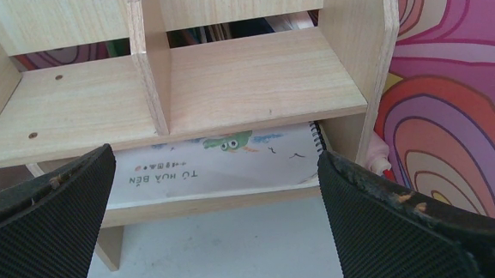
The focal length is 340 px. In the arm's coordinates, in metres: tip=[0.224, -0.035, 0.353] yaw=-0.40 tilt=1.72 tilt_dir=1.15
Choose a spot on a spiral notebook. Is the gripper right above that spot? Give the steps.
Spiral notebook: at (273, 159)
Going straight down, the gripper lands at: (236, 260)
Error right in the image ≈ 0.039 m
Error up in the image ≈ 0.172 m
Image right, in the arm's axes = (cos(yaw), sin(yaw)) = (cos(-0.40), sin(-0.40)) = (0.921, -0.389)
Image up, in the arm's axes = (-sin(yaw), cos(yaw)) = (0.389, 0.921)
Move = error right × image right + error up × image up = 0.039 × (0.921, -0.389) + 0.172 × (0.389, 0.921) = (0.103, 0.143) m
New position = tip + move = (0.224, -0.035) + (0.103, 0.143) = (0.327, 0.108) m
Distance to move = √(0.103² + 0.143²) = 0.176 m
Lined up (within 0.02 m)? 0.176 ≥ 0.02, so no
